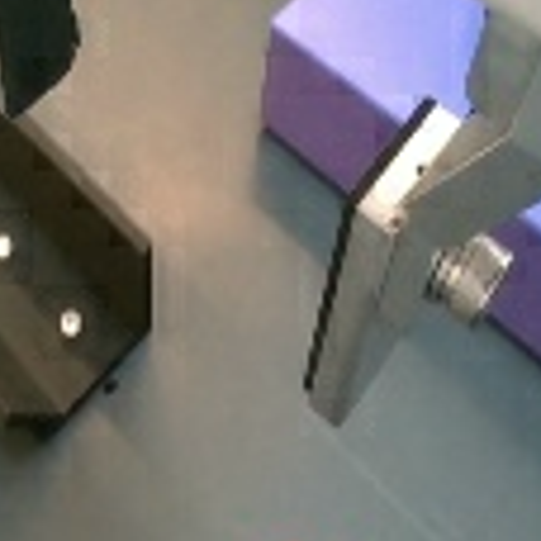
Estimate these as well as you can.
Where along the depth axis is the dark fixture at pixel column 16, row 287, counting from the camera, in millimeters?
About 350 millimeters
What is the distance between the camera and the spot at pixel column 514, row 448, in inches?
About 14.0 inches
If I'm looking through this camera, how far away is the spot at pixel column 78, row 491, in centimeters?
About 31.0 centimeters
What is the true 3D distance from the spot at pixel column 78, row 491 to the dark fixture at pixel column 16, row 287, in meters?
About 0.087 meters
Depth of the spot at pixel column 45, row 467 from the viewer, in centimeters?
About 31.3 centimeters
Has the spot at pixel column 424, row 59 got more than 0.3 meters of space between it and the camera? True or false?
True
